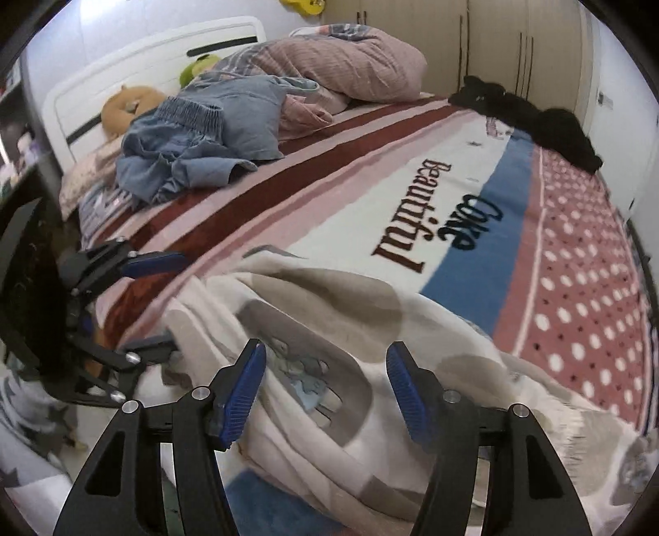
Query: Distance from pixel (421,99) to pixel (174,135)?
[A] 52.5 inches [B] 77.3 inches [C] 113.8 inches [D] 35.7 inches
Result: [D]
Query: Distance from pixel (384,118) to pixel (268,135)?
[A] 9.4 inches [B] 14.9 inches
Result: [B]
Query: Distance from pixel (178,123) to pixel (273,191)?
[A] 10.0 inches [B] 20.8 inches [C] 90.1 inches [D] 43.3 inches
Result: [A]
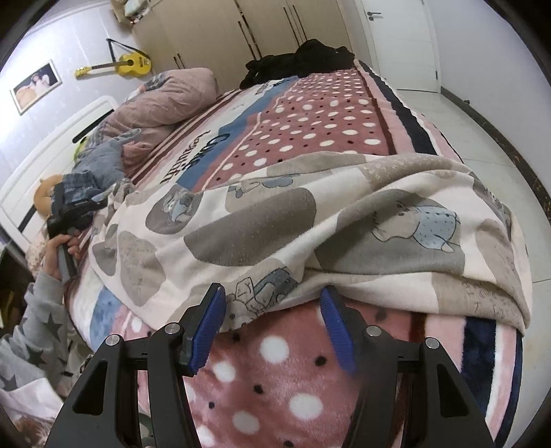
Query: Distance from pixel (417,181) to pixel (333,265)?
[A] 6.2 inches [B] 24.8 inches [C] 12.4 inches [D] 3.1 inches
Result: [D]
Query: Distance from pixel (312,87) to pixel (360,346)?
[A] 27.3 inches [B] 58.5 inches
Result: [A]
Query: Distance from pixel (303,64) to pixel (132,176)?
[A] 16.0 inches [B] 66.7 inches [C] 32.7 inches
Result: [C]
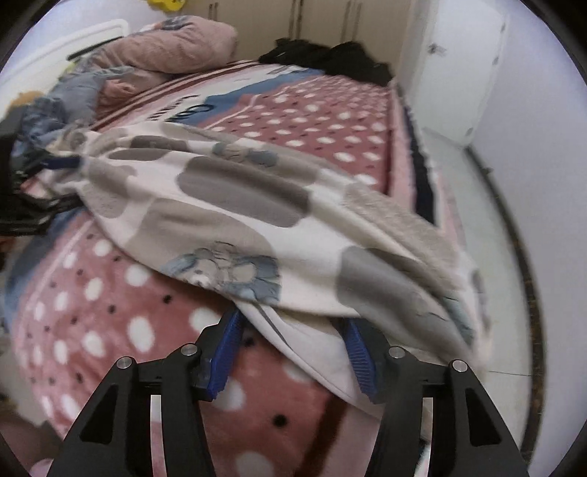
Query: Distance from pixel (180,365) to pixel (227,87)?
[A] 11.5 inches [B] 24.2 inches
Result: [B]
Query: Distance from pixel (436,139) to pixel (424,207)?
[A] 96.1 inches [B] 165.8 inches
Result: [A]
Query: Distance from pixel (133,126) to pixel (262,59)?
[A] 24.4 inches [B] 97.2 inches [C] 61.3 inches [D] 38.7 inches
Result: [D]
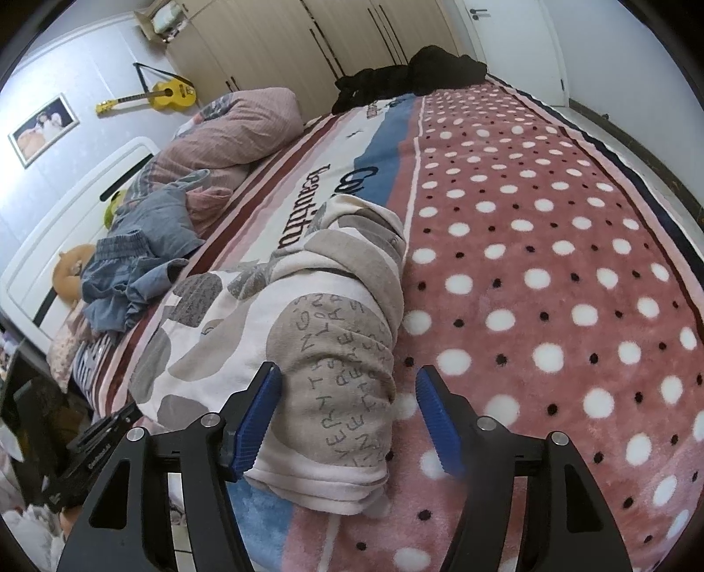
Query: Distance from pixel (311,495) to pixel (341,477)? Report lengths in inches.
Result: 0.8 inches.
Query: Distance from pixel (568,357) to pixel (374,133)?
[A] 22.8 inches [B] 39.5 inches
Result: [A]
Query: Distance from pixel (217,116) to pixel (428,74)?
[A] 46.3 inches [B] 30.2 inches
Result: [B]
